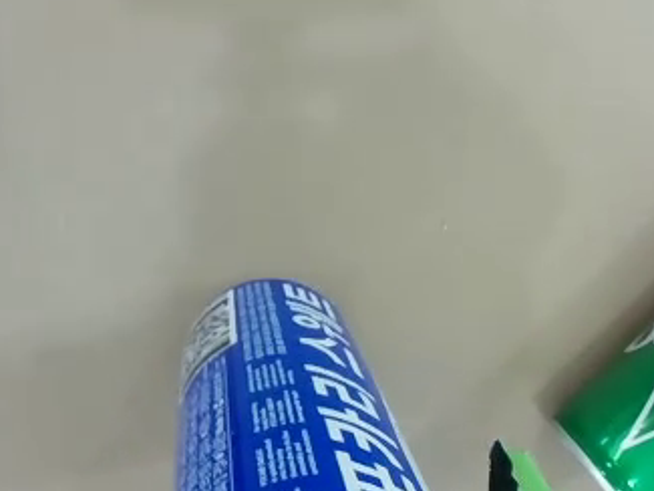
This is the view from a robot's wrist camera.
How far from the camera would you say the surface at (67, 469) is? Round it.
22 centimeters
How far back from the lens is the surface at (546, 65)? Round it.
21 centimeters
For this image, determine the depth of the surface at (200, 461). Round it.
14 centimeters
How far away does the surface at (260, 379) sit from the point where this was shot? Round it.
15 centimeters
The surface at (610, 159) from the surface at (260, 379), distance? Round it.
14 centimeters
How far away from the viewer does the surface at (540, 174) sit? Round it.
22 centimeters
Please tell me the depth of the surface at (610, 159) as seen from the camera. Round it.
22 centimeters
